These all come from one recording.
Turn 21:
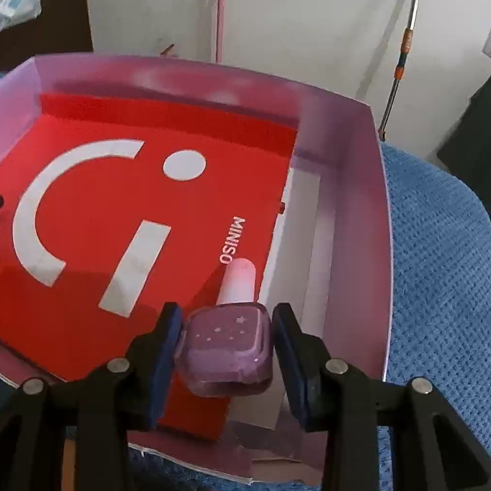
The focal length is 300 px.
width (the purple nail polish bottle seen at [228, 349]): 3.2 cm
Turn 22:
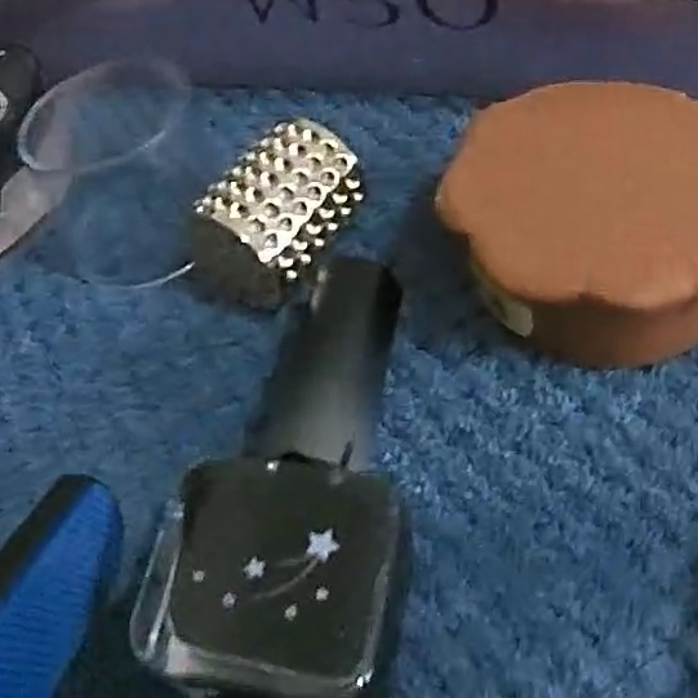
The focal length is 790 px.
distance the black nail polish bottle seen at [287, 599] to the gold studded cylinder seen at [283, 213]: 7.1 cm
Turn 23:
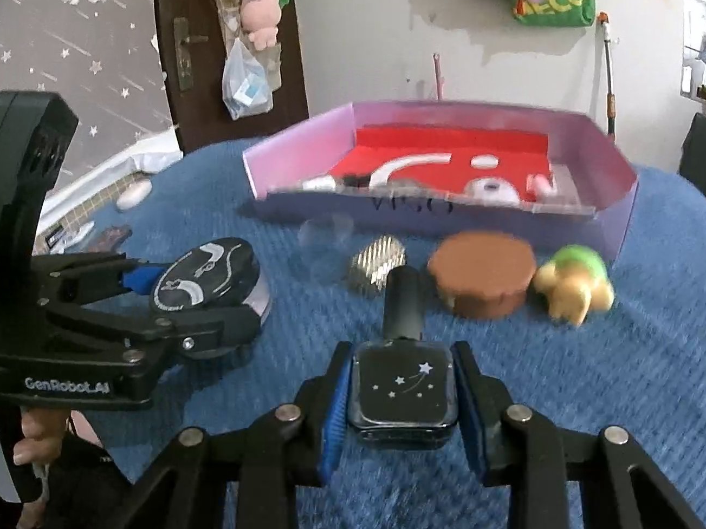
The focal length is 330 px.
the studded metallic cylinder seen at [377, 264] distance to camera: 19.3 cm
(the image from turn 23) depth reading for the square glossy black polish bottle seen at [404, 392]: 10.1 cm
